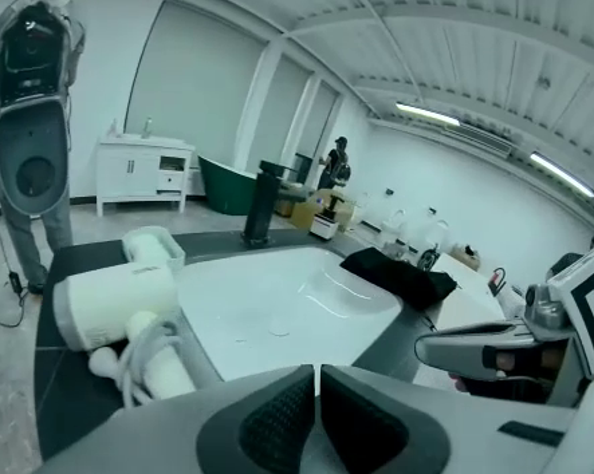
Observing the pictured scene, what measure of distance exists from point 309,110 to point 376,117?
2.167 meters

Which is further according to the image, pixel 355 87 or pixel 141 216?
pixel 355 87

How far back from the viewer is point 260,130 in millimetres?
3244

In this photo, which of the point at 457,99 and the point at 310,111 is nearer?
the point at 457,99

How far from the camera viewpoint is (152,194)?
6.738 feet

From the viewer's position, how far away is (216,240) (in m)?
0.432

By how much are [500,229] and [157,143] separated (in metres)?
5.583

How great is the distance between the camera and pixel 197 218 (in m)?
2.351

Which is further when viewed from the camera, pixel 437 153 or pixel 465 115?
pixel 437 153

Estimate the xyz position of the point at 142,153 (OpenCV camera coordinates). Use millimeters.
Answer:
(-1585, -900, 1812)

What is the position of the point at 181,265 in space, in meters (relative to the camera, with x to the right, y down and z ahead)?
(-0.181, 0.041, 0.296)

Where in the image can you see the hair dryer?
[103,300]

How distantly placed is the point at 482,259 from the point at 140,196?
564.9 centimetres

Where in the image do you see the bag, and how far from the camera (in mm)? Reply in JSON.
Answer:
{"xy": [393, 275], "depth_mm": 490}

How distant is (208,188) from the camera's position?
2586 millimetres

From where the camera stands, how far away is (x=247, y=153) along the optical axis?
316.3 centimetres

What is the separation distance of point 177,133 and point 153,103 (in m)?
0.494

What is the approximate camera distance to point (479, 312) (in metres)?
1.162

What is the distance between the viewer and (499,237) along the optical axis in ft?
9.612
